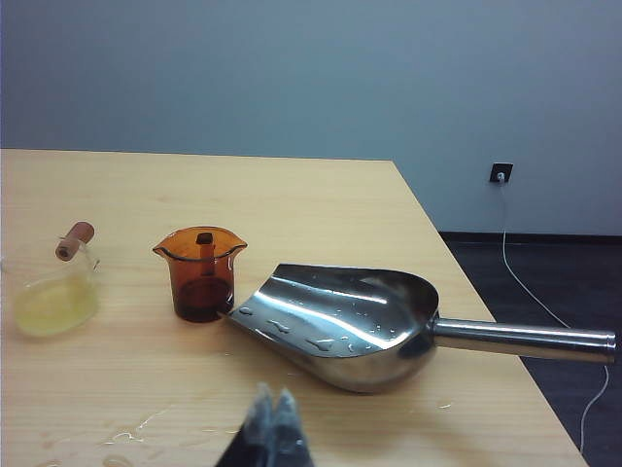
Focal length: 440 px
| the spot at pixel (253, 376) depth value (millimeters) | 314 |
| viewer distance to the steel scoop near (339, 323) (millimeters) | 341 |
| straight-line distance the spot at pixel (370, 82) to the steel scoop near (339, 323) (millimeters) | 1585 |
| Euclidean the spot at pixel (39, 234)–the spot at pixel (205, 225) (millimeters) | 173 |
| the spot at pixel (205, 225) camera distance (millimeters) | 519 |
